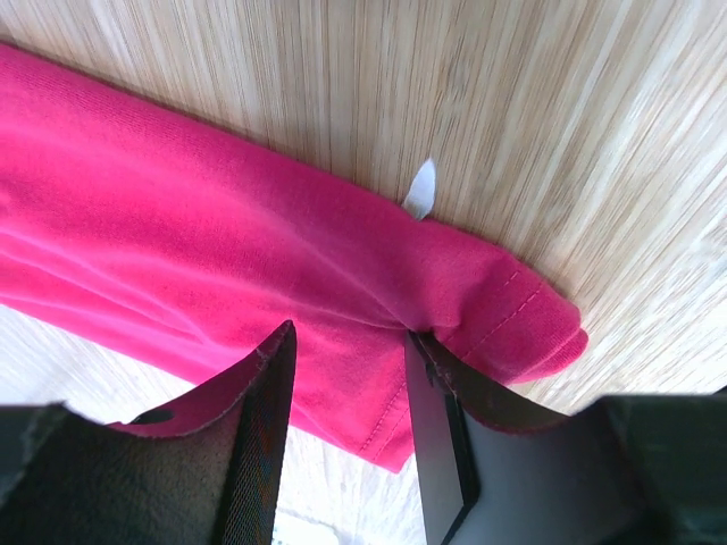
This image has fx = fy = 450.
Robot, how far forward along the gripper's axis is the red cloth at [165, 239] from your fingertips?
Roughly 2.0 cm ahead of the tips.
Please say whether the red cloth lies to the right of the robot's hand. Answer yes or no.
no
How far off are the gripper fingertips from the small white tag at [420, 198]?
Distance is 6.0 cm.
